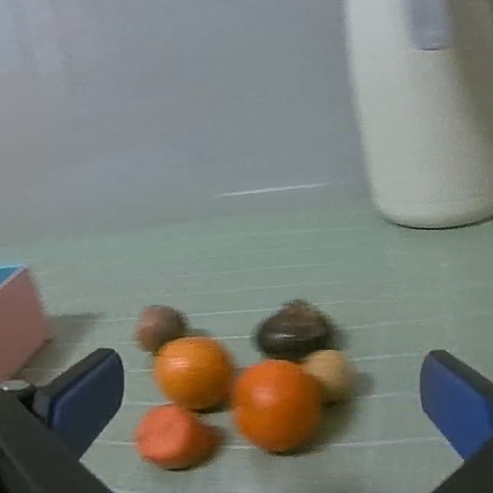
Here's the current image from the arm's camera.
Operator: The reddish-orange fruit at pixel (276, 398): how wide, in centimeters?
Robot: 3.6 cm
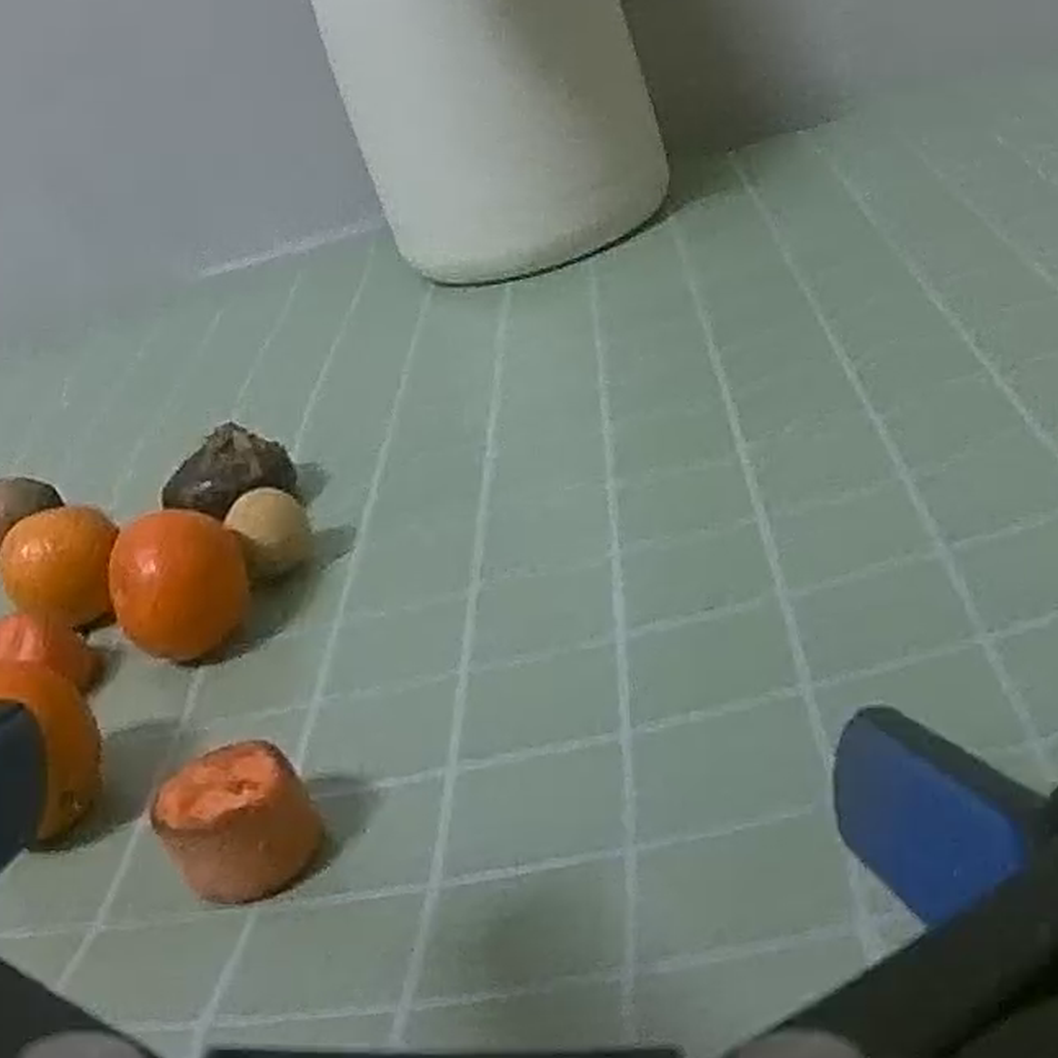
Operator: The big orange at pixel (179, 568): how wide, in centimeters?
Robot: 3.6 cm
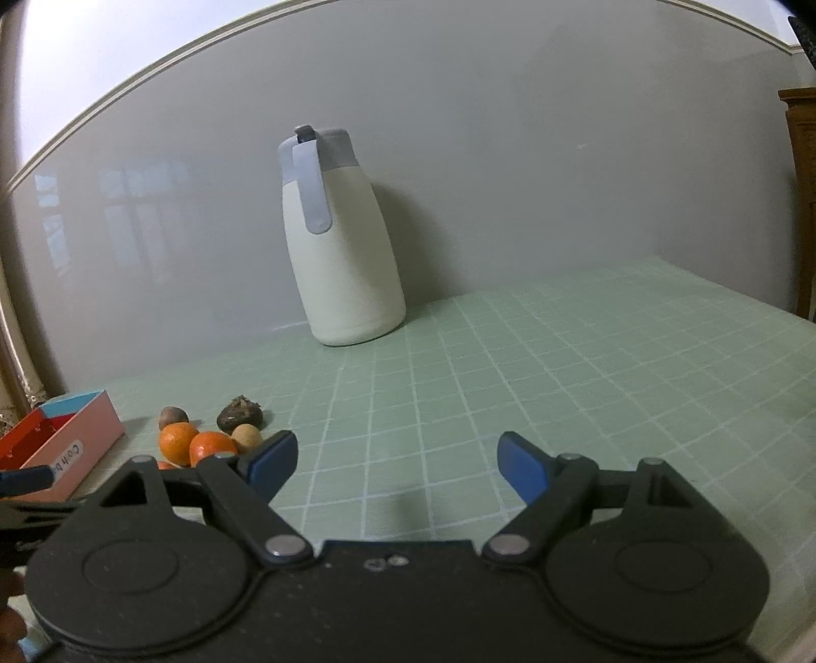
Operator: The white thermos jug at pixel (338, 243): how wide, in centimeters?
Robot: 11.9 cm
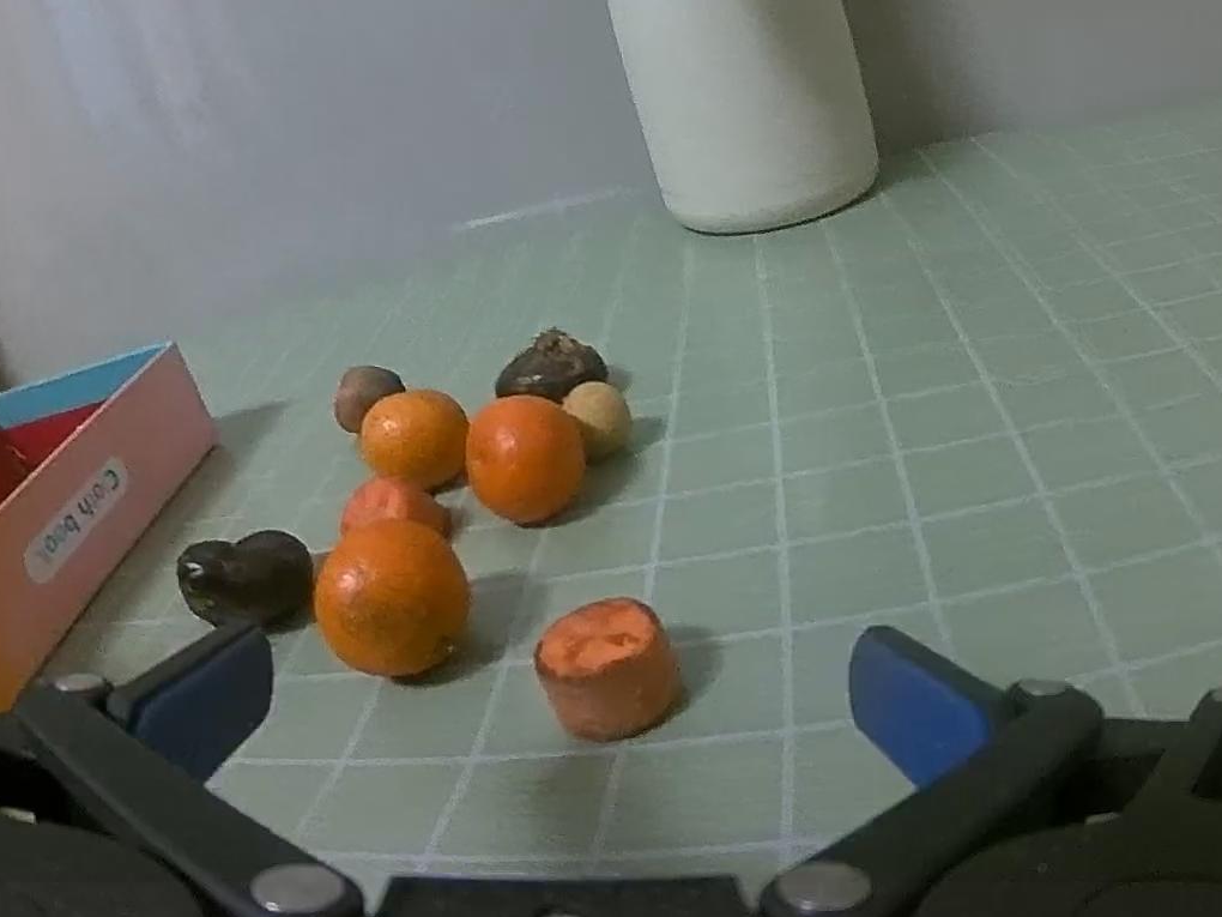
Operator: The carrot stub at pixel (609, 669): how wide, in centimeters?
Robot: 2.9 cm
